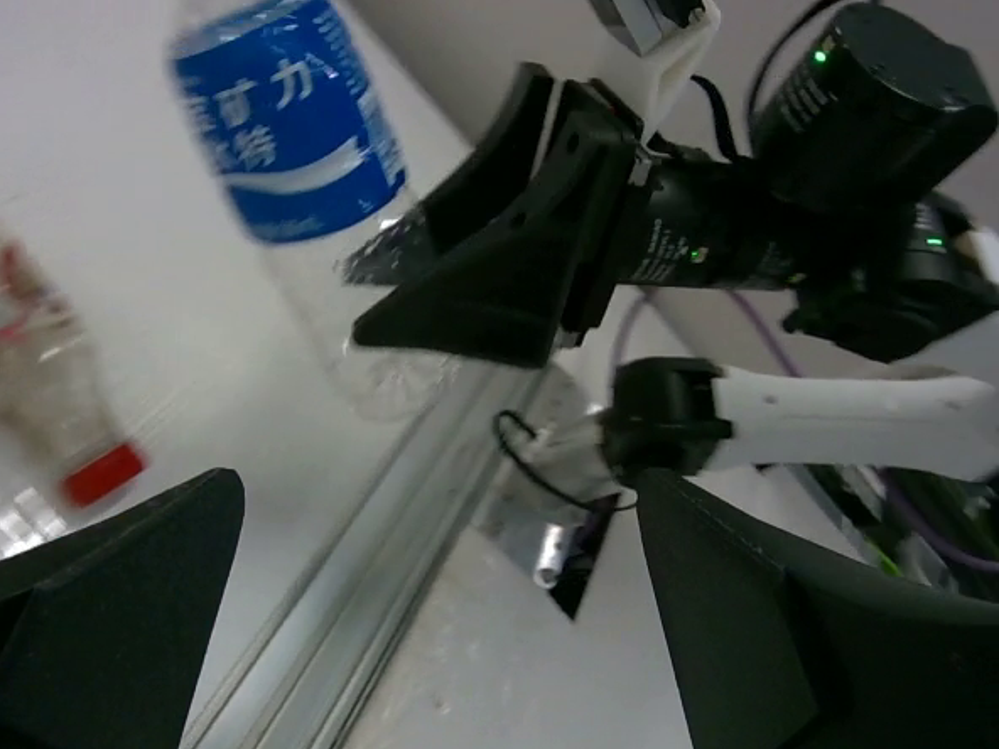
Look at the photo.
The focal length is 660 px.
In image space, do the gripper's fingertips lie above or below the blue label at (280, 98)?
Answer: Below
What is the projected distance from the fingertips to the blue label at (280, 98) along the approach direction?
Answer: About 118 mm
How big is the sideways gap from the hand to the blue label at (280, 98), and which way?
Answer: Left 50 mm
